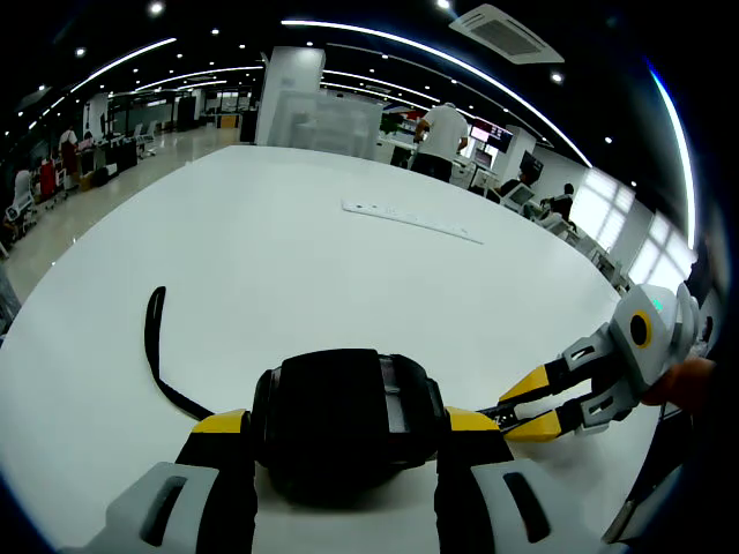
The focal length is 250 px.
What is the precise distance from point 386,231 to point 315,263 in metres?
0.13

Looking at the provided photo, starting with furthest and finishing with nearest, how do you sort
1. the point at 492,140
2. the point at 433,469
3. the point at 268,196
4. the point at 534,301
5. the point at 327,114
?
the point at 492,140 > the point at 327,114 > the point at 268,196 > the point at 534,301 > the point at 433,469

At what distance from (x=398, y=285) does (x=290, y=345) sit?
0.423 ft

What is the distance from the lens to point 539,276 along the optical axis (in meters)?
0.37

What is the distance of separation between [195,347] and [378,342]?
141 mm

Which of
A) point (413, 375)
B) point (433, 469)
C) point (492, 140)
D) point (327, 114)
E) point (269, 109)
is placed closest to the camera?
point (413, 375)

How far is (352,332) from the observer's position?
0.631 ft

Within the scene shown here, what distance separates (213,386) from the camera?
0.13 m

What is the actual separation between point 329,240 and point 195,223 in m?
0.18

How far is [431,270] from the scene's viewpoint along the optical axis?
28.5 centimetres

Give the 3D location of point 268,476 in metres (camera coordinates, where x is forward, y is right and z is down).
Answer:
(0.102, -0.049, 0.102)

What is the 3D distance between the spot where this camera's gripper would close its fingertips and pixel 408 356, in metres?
0.08

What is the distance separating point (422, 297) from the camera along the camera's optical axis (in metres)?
0.24

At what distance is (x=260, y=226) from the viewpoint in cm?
28.3

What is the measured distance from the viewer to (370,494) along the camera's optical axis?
4.11 inches

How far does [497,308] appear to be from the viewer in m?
0.26

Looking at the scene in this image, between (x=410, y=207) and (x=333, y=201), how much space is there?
5.97 inches

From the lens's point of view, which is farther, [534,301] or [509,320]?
[534,301]

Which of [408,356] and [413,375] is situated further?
[408,356]

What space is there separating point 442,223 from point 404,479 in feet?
1.33

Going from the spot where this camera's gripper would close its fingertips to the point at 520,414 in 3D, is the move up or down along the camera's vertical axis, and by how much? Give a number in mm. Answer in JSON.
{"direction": "down", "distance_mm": 45}

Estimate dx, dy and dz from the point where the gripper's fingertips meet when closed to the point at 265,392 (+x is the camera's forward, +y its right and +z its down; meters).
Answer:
(-0.025, -0.042, -0.017)

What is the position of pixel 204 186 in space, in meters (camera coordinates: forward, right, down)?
(0.358, -0.282, -0.197)

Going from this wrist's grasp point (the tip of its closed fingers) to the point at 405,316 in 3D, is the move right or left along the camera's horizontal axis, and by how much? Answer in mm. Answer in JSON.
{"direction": "right", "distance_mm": 40}

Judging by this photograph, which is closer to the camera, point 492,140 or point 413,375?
point 413,375

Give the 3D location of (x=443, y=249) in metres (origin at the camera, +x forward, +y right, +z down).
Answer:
(0.334, 0.124, -0.062)

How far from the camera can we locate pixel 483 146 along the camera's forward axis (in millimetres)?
4361
